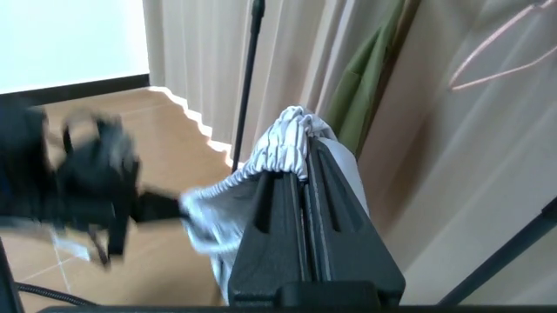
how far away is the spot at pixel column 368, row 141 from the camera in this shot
79.2 cm

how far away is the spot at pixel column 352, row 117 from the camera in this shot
61.3 cm

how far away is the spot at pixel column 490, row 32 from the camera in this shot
52.0 cm

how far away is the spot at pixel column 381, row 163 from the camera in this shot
78.7 cm

